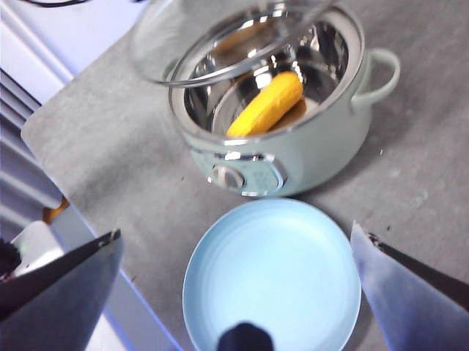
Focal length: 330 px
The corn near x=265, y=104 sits 31.4 cm from the gripper's fingertips.
